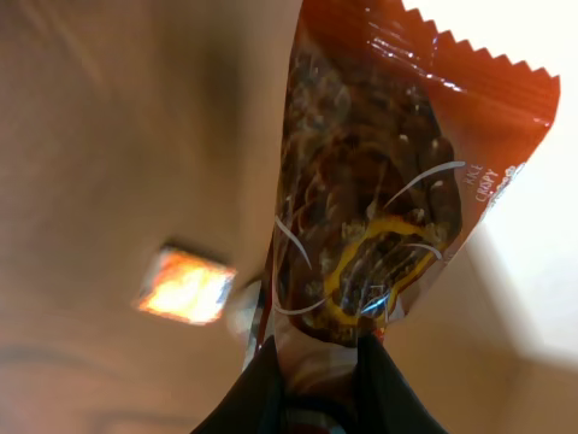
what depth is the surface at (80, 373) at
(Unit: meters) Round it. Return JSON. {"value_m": 0.35}
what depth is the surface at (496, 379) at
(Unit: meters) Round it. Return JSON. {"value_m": 0.87}
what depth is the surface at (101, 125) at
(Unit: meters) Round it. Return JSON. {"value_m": 0.34}
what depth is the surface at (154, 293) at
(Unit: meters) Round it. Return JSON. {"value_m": 0.38}
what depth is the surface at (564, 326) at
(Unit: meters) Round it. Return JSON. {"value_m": 0.85}
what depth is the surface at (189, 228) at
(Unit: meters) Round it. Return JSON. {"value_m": 0.40}
